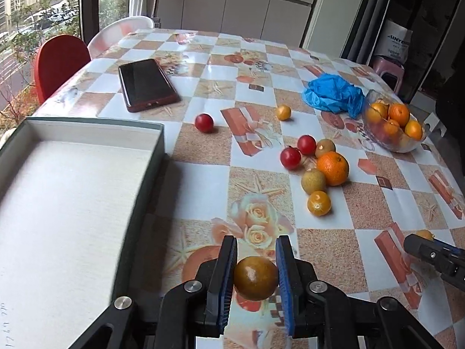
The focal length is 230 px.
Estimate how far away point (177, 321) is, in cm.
6.2
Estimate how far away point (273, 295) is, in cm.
16.5
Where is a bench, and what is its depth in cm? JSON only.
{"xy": [392, 67], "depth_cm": 139.1}
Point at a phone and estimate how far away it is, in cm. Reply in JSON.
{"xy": [147, 84], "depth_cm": 30.1}
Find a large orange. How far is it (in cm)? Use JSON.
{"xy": [333, 169], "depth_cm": 23.5}
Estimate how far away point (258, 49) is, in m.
0.511
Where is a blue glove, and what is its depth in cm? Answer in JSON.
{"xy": [333, 97], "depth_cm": 35.5}
